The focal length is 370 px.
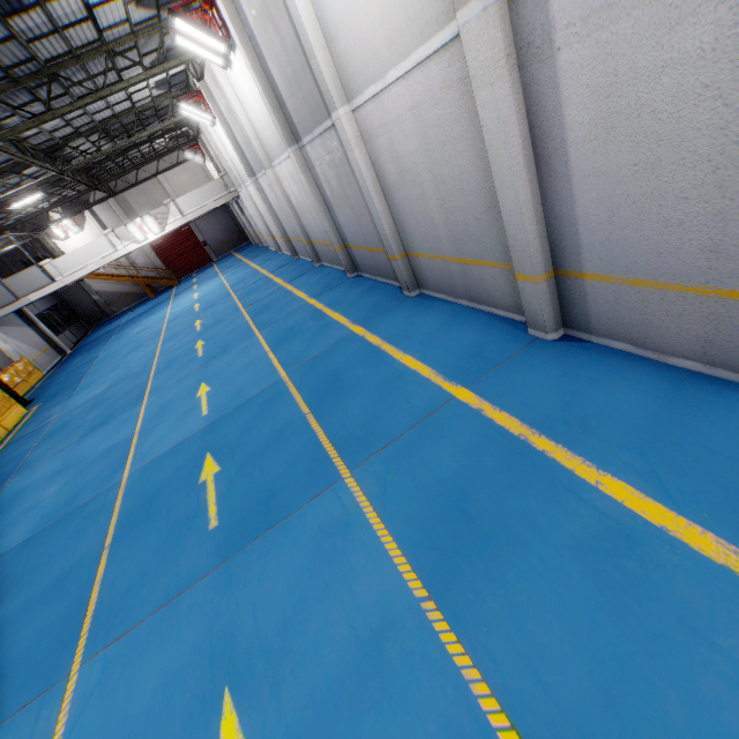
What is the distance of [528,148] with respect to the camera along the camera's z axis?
4277 millimetres

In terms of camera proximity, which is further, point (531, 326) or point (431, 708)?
point (531, 326)

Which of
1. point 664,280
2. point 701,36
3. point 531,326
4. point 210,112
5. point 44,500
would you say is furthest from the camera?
point 210,112

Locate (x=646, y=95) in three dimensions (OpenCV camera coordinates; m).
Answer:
(2.34, -2.32, 3.12)

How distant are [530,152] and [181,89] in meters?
22.0

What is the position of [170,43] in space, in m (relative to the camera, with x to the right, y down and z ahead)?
(-7.54, -12.35, 13.98)

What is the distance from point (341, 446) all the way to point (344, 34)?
261 inches

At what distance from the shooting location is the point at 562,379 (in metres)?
4.88

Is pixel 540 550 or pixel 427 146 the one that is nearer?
pixel 540 550

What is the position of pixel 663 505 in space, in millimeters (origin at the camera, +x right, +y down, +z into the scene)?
(2565, 1184, 3225)

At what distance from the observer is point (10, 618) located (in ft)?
18.6

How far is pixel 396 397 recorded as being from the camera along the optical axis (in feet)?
19.9

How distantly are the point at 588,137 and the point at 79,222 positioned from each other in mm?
38903

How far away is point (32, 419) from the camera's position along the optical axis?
15.2 metres

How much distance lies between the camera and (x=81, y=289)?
3216cm

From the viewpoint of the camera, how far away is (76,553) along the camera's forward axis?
6305 mm

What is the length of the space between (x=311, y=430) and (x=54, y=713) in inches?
170

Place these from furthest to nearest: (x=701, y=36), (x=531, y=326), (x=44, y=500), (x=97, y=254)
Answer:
(x=97, y=254), (x=44, y=500), (x=531, y=326), (x=701, y=36)

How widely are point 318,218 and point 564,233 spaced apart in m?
9.84

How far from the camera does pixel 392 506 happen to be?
14.4 ft

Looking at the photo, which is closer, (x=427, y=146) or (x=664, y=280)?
(x=664, y=280)

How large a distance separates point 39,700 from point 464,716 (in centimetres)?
496

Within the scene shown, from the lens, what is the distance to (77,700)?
4070 millimetres
